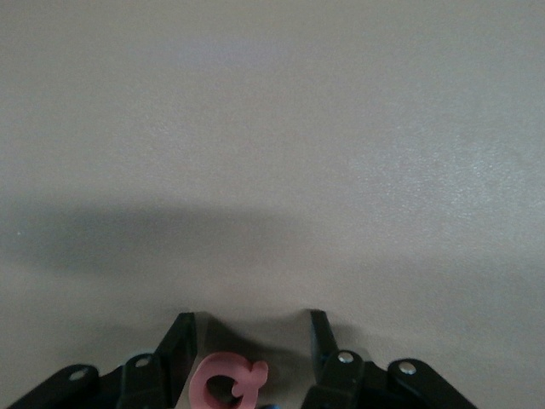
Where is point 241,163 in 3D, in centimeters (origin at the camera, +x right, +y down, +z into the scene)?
(-1.6, -2.0, 15.8)

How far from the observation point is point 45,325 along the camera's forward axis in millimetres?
167

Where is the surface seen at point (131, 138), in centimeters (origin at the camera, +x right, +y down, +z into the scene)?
(-7.1, -3.4, 16.3)

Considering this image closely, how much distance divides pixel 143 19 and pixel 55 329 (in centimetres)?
16.3

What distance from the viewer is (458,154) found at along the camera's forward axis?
0.489ft

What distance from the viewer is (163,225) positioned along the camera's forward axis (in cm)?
16.2

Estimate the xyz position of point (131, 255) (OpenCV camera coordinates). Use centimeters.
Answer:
(-7.1, 2.5, 16.3)

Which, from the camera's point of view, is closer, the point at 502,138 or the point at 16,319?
the point at 502,138

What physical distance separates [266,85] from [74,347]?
16.2cm

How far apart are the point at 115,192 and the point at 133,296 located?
0.171 feet

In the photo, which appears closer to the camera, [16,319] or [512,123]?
[512,123]

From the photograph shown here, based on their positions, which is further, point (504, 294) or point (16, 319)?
point (16, 319)

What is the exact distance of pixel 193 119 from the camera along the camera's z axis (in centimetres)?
16.0

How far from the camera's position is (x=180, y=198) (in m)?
0.161

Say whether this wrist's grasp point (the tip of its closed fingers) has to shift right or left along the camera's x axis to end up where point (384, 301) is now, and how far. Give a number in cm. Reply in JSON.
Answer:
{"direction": "right", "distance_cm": 6.2}

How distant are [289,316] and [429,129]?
109 millimetres

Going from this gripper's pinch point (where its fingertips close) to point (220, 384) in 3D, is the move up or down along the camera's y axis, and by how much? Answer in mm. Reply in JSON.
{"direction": "down", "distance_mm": 27}

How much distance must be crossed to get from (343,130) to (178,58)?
0.289 ft

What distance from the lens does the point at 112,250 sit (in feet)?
0.539

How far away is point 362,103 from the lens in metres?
0.153

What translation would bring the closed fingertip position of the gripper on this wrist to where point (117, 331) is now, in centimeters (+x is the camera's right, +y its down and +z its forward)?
(-6.8, 0.3, 0.0)

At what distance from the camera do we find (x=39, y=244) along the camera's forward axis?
0.550 feet

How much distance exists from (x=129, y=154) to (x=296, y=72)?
0.091m

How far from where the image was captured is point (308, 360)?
0.155 metres

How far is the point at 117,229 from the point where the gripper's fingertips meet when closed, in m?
0.083
